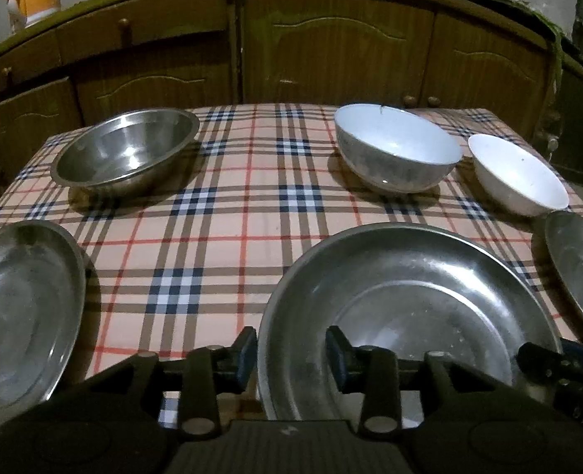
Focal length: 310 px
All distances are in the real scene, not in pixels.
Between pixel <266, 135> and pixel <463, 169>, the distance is 26.7 centimetres.
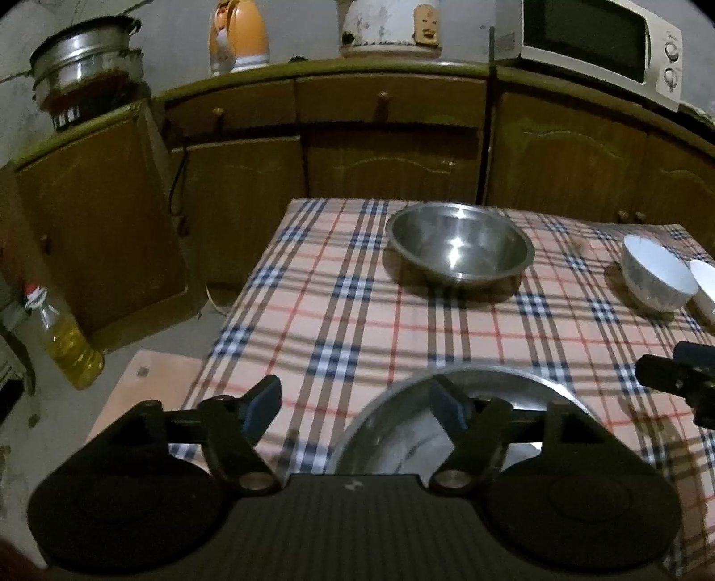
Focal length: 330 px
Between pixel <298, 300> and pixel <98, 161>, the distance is 73.1 centimetres.
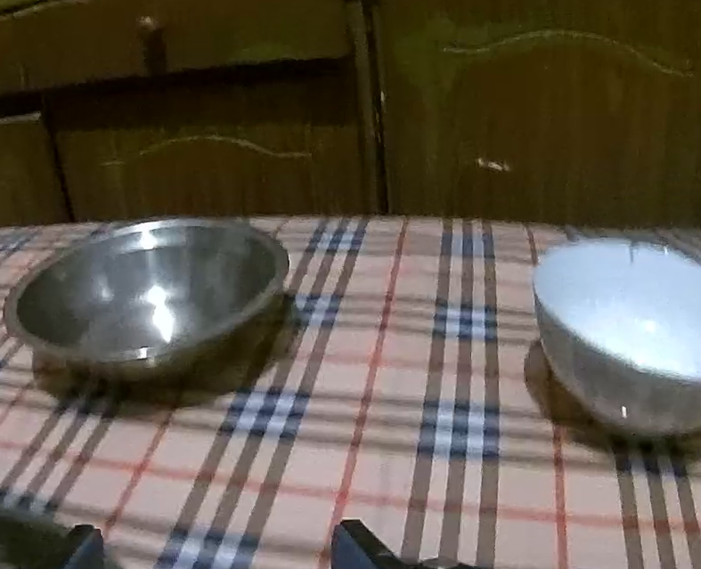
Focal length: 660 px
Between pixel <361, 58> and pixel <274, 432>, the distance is 44.3 centimetres.
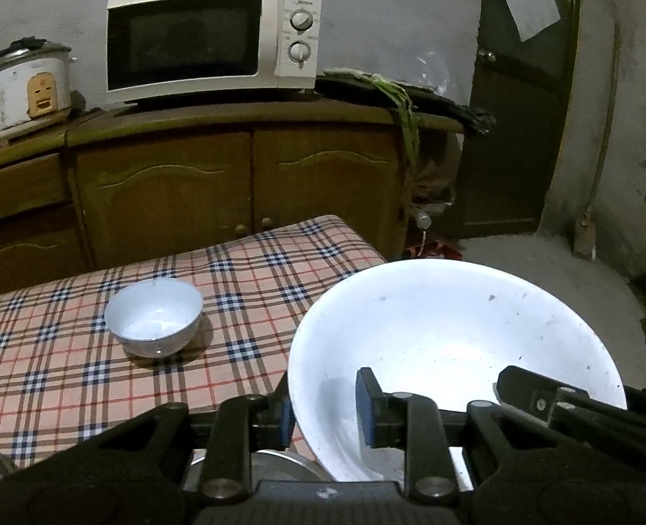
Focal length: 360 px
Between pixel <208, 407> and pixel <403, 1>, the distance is 140.2 centimetres.
